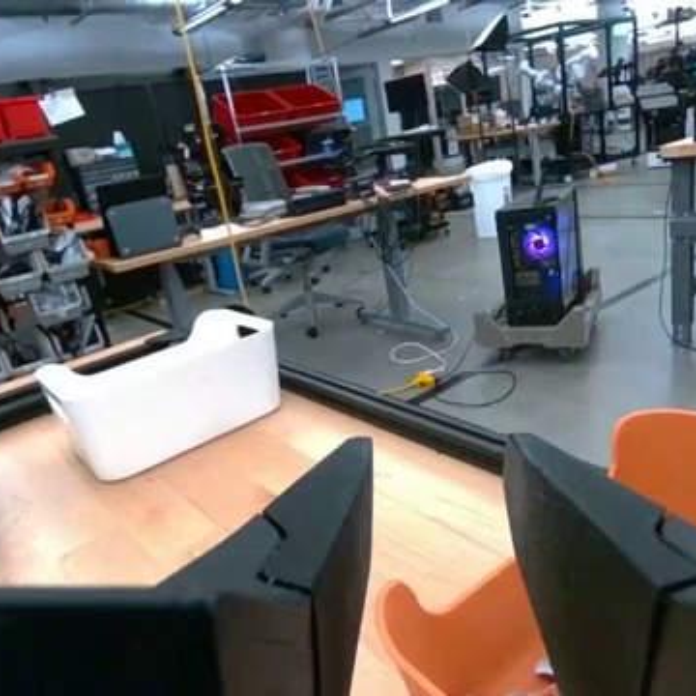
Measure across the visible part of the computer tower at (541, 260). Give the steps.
Actual size ≈ 56.3 cm
Edge pixels: (536, 194), (546, 325)
Apparent size = √((546 − 536)² + (325 − 194)²) = 131 px
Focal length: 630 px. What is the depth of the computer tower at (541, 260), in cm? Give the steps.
Depth = focal length × actual size / apparent size = 630 × 56.3 / 131 = 270.8 cm
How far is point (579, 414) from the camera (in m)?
2.253
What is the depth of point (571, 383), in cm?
250.0
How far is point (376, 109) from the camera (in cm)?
528.5
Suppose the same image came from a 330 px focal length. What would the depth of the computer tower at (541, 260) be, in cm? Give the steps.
Depth = focal length × actual size / apparent size = 330 × 56.3 / 131 = 141.8 cm
